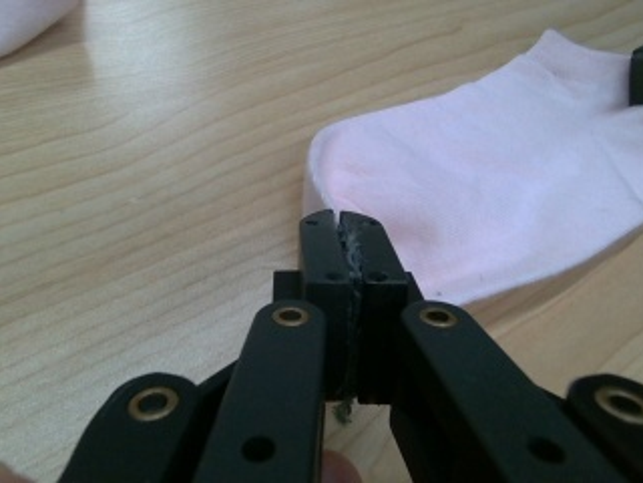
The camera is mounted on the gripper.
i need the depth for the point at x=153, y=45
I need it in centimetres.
16.2
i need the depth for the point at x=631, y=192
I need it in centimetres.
16.2
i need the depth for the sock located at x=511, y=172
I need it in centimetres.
15.4
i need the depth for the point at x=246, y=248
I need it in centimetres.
12.4
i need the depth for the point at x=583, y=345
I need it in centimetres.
12.9
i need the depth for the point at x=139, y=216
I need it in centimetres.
12.2
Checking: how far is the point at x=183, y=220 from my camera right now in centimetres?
12.4
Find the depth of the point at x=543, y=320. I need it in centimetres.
13.0
